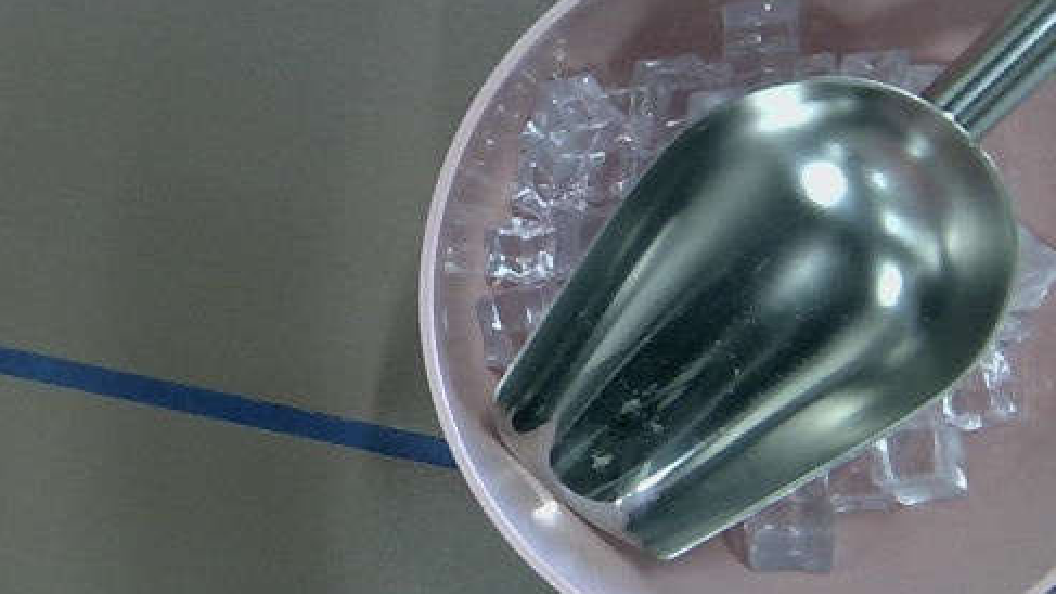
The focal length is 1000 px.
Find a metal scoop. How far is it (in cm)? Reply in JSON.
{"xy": [749, 308], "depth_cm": 26.9}
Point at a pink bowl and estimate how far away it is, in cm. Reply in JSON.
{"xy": [554, 514], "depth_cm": 29.7}
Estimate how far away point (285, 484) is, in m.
0.360
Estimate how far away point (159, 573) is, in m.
0.362
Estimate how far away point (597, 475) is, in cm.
29.6
